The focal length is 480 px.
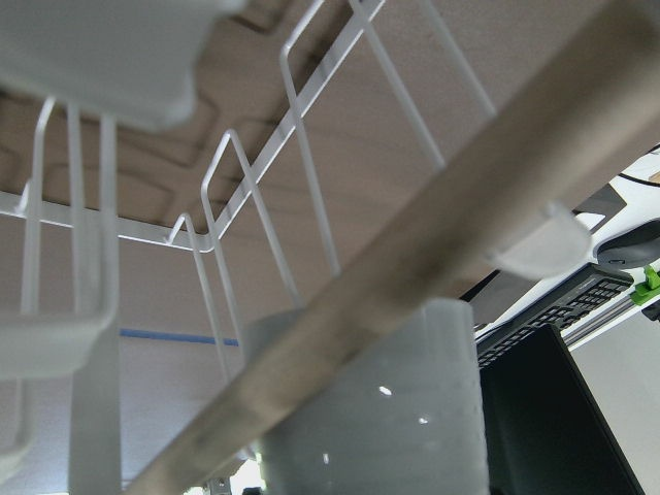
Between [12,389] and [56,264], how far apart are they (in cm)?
17.6

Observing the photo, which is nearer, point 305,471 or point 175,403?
point 305,471

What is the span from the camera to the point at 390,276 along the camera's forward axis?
2.88 inches

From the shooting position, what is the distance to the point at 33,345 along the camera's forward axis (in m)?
0.09

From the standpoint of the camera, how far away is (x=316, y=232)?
0.34 m

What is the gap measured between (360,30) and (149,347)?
306 millimetres

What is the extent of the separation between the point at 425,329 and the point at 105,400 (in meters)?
0.16

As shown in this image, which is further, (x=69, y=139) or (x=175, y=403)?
(x=175, y=403)

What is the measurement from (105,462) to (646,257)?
734 millimetres

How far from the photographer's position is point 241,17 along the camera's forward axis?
0.673ft

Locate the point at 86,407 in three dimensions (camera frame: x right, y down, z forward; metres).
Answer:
(-0.103, 0.068, 0.201)

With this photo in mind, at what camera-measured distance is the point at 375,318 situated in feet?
0.25

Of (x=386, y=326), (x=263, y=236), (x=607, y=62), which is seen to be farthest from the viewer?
(x=263, y=236)

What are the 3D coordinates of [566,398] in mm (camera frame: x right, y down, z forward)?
(234, 152, 473)

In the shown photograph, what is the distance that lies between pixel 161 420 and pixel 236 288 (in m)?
0.25

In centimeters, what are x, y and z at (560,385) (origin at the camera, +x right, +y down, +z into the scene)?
(23.1, 14.1, 48.1)

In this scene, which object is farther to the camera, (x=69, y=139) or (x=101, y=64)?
(x=69, y=139)

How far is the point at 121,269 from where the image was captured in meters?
0.31

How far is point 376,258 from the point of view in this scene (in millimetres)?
74

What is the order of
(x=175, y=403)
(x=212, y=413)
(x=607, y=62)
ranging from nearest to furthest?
(x=607, y=62)
(x=212, y=413)
(x=175, y=403)

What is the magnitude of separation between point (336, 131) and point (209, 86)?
0.08m

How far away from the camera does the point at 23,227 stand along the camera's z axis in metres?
0.27

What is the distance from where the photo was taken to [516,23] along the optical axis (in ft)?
0.81
